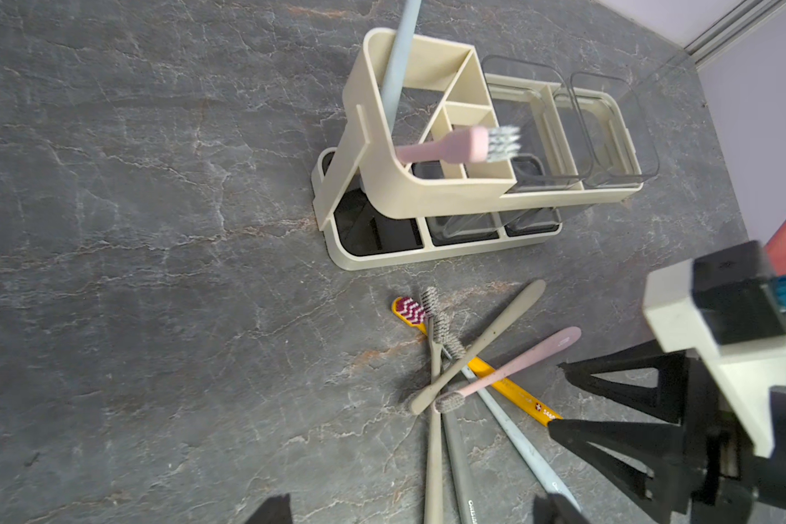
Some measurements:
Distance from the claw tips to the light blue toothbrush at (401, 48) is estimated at 19.4 centimeters.
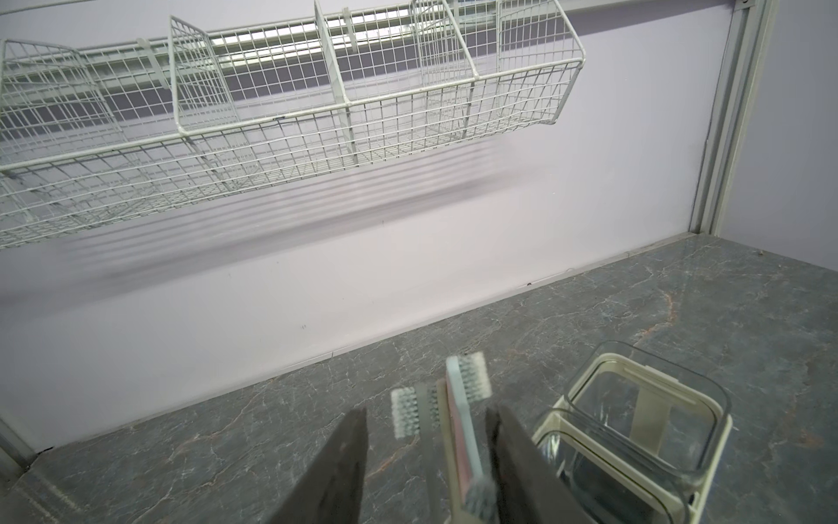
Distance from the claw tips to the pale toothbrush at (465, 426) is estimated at 1.5 centimeters.
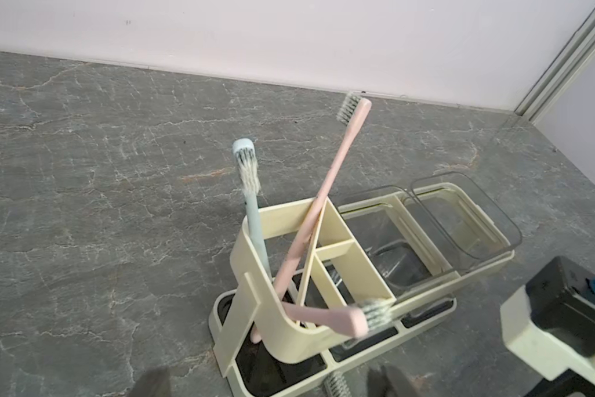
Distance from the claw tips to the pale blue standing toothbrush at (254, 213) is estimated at 12.1 centimeters.
